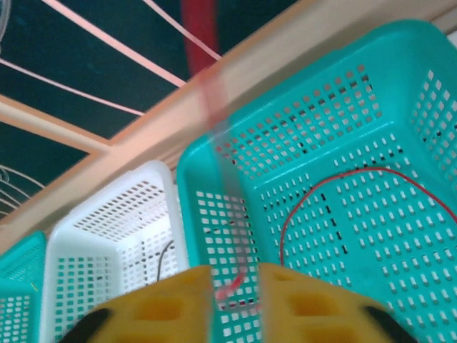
Q1. To align with the stationary gripper, must the teal basket at pixel x=373, y=105 move right? Return JSON.
A1. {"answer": false}

Q2. Benchmarked against the white basket at pixel x=105, y=248, is the teal basket at pixel x=373, y=105 farther or closer from the viewer's standpoint? Return JSON.
A2. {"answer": "closer"}

Q3. Which direction, right or left, gets the white basket at pixel x=105, y=248 over to the teal basket at pixel x=373, y=105? Return JSON.
A3. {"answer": "right"}

